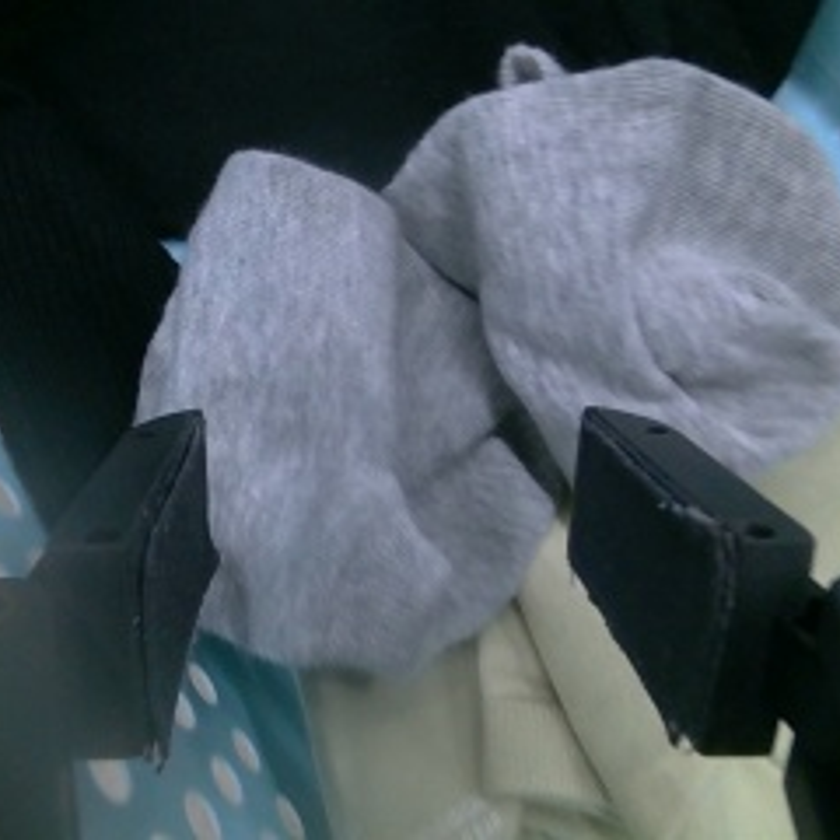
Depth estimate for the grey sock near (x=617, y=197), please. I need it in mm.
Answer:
122 mm
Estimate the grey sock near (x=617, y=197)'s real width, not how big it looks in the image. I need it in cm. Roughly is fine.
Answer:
6 cm
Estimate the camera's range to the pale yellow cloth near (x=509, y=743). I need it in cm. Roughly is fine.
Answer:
14 cm
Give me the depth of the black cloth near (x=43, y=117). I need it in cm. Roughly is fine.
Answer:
17 cm
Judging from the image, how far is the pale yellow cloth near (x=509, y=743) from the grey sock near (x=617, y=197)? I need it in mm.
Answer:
100 mm
